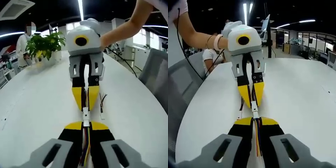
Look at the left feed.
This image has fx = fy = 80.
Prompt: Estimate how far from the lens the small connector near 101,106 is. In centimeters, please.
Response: about 19.0 centimeters

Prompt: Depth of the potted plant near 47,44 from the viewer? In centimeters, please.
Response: about 48.3 centimeters

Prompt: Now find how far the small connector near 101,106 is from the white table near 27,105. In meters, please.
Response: about 0.268 meters

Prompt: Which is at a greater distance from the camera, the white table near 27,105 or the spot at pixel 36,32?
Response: the spot at pixel 36,32

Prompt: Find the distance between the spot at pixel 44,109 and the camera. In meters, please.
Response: about 0.202 meters

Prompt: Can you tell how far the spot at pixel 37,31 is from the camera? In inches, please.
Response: about 164.4 inches

